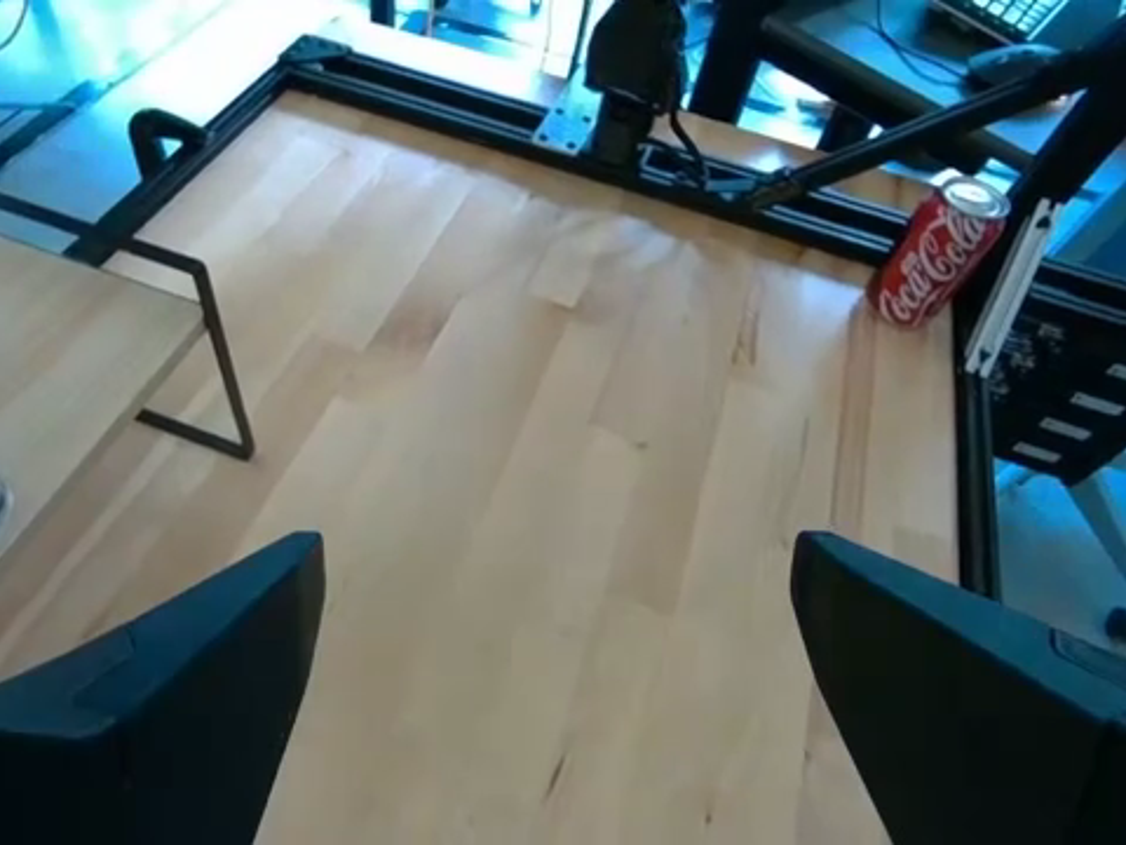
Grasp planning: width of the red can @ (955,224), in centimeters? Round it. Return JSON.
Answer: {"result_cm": 6}
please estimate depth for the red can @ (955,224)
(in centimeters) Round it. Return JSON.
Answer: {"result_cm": 60}
